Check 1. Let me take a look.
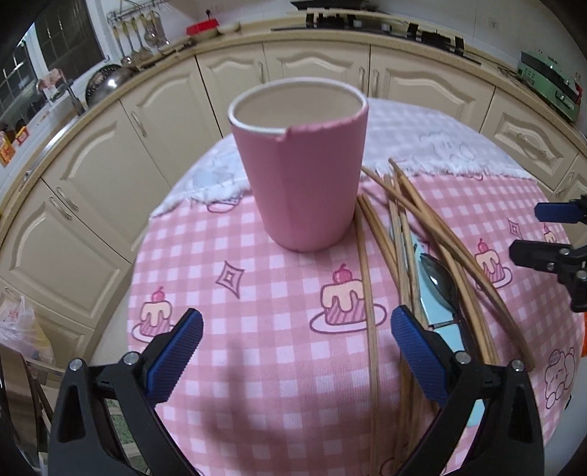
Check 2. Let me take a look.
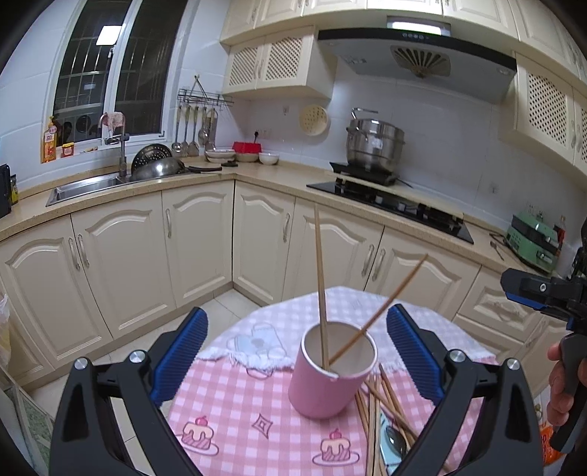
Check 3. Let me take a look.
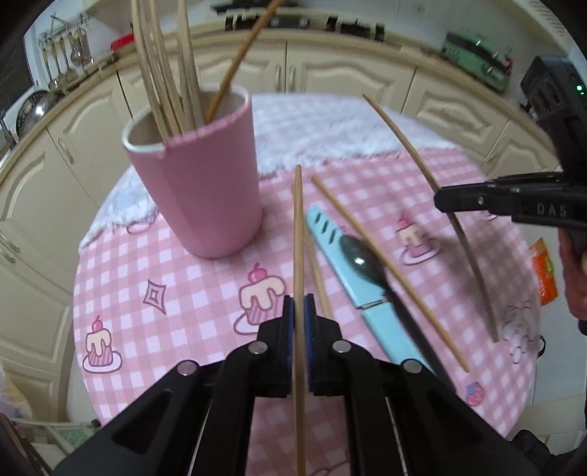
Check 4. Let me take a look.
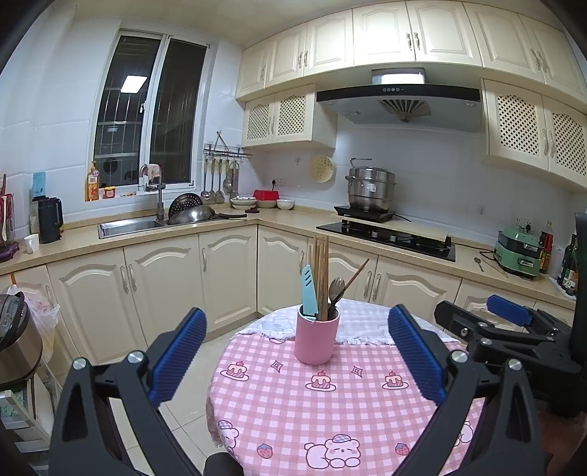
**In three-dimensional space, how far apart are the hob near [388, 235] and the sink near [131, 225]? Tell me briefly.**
Roughly 1.469 m.

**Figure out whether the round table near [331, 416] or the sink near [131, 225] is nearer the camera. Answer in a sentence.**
The closer one is the round table.

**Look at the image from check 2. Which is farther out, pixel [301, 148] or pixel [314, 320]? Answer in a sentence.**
Pixel [301, 148], it's more distant.

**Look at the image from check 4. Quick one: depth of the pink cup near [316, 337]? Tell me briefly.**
Roughly 0.387 m.

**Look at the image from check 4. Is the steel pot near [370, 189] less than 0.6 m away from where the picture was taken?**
nope

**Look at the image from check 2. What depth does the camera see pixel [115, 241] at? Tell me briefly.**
Around 0.732 m.

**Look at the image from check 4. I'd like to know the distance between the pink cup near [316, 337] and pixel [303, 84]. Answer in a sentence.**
That's roughly 1.596 m.

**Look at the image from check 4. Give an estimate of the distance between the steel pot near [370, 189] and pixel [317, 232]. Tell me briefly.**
Approximately 0.378 m.

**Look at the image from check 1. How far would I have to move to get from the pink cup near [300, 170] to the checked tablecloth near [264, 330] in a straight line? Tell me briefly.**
Just about 0.110 m.

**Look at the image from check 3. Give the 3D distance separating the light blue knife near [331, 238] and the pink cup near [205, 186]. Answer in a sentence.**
The distance is about 0.109 m.

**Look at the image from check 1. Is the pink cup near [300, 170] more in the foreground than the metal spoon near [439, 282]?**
yep

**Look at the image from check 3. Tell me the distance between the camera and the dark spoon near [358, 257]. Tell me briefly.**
0.172 m from the camera.

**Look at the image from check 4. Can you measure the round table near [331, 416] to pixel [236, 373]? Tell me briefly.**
roughly 0.190 m

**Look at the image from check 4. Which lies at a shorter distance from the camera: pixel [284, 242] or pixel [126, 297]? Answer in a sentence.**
Pixel [126, 297] is the nearer one.

